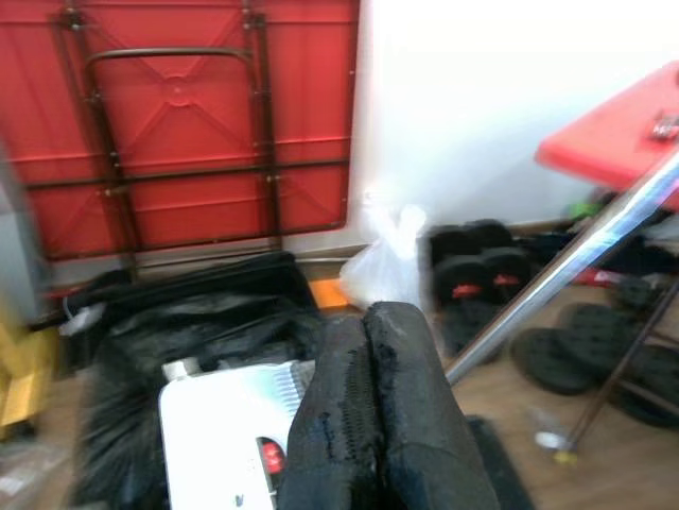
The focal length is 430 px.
Is the surface at (124, 307) less than 23 inches away from where the picture was taken?
No.
In this picture, how far from the camera is the surface at (393, 258)? Tell me briefly.
Around 49.7 inches.
What's the depth to the white plastic bag at (388, 271)? Tell me briefly.
Roughly 50.0 inches.
Depth check: which is nearer the camera, the surface at (651, 389) or the surface at (109, 16)? Tell me briefly.
The surface at (109, 16), it seems.
What distance separates the surface at (109, 16) from the black bag at (201, 319)? Tell me briefly.
About 26.2 inches, straight-line.
If I'm looking through this camera, how far away is the surface at (101, 83)? Tell me briefly.
Around 37.3 inches.
